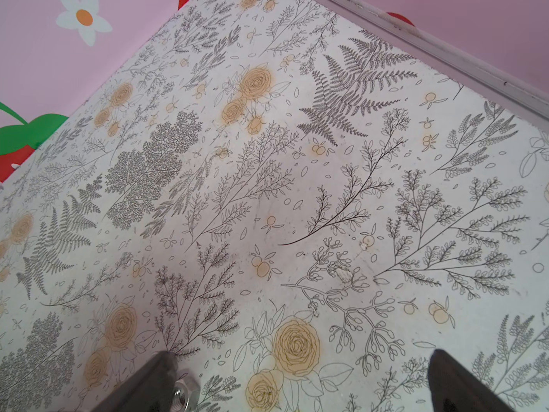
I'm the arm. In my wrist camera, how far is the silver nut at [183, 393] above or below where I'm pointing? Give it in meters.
down by 0.132
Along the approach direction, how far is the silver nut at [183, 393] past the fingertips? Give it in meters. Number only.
0.072
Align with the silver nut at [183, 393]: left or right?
left
